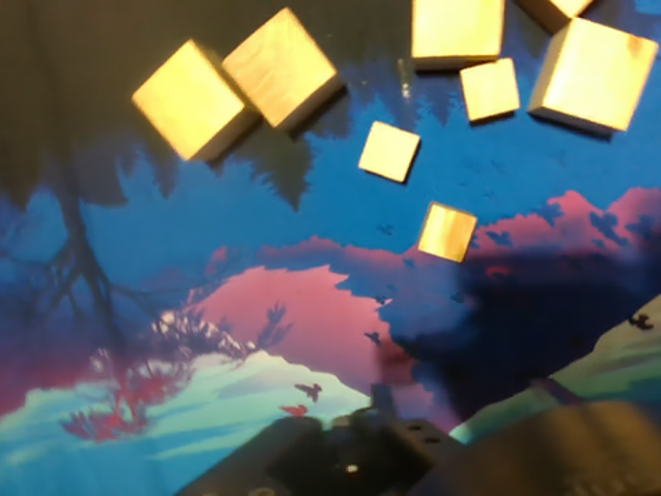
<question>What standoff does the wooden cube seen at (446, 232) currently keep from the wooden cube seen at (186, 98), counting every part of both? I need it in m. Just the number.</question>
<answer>0.123</answer>
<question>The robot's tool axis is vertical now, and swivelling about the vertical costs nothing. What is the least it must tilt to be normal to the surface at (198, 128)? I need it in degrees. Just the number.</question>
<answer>1</answer>
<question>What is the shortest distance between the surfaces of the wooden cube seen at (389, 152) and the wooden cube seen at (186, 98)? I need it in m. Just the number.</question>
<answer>0.071</answer>
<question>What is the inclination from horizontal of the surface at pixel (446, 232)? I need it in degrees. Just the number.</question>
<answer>3</answer>
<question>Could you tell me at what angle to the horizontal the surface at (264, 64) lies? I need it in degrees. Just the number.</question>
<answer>1</answer>
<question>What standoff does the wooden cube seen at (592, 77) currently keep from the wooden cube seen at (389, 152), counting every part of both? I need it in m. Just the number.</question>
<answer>0.066</answer>
